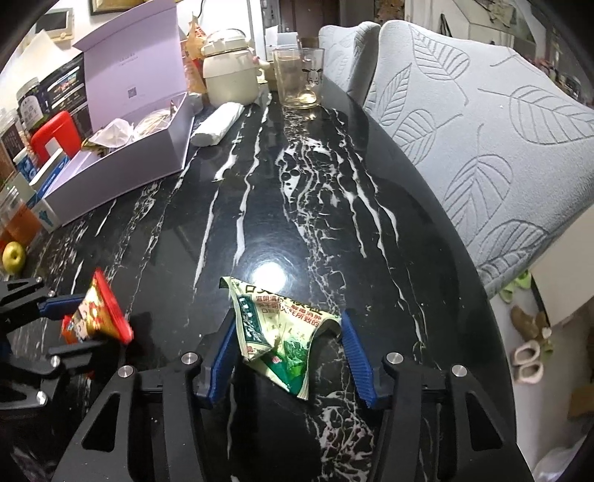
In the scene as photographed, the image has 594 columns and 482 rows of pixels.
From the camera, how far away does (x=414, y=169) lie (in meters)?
0.22

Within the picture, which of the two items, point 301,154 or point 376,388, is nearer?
point 376,388

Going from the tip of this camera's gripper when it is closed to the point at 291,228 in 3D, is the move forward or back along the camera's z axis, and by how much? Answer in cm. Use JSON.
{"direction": "forward", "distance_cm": 4.2}

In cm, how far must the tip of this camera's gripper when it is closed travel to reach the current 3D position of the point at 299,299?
1.2

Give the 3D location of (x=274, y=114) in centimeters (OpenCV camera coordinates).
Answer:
(-2.9, -22.4, 32.1)

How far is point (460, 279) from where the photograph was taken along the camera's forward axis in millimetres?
137

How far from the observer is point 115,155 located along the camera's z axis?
0.605 ft

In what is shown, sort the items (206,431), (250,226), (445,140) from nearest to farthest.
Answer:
1. (206,431)
2. (250,226)
3. (445,140)

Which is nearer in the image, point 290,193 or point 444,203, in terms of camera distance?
point 290,193

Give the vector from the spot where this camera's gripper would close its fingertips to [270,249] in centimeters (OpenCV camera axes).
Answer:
(-1.7, -3.9, 3.1)

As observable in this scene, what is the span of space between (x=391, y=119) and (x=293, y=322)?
0.38 meters

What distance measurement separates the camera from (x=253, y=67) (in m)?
0.30

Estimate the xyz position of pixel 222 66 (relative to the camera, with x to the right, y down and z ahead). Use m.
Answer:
(-0.117, -0.312, 0.274)

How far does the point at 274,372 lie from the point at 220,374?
36 mm

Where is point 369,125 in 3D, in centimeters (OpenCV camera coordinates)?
(11.3, -18.9, 28.7)

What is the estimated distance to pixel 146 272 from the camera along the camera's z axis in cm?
15.4

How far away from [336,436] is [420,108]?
1.302ft

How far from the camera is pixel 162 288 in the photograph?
14.6 centimetres

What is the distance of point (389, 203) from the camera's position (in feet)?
0.60

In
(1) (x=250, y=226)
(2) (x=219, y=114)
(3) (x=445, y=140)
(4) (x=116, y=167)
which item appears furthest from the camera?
(2) (x=219, y=114)

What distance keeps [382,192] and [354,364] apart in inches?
6.18

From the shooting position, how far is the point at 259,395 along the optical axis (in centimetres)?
10.4

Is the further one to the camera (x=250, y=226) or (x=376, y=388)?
(x=250, y=226)

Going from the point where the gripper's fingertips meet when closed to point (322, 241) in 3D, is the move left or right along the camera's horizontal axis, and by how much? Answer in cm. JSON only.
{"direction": "right", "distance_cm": 2.0}

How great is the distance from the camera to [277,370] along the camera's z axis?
0.10 meters

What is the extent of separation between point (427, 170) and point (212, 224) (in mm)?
278

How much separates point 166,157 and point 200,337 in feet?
0.67
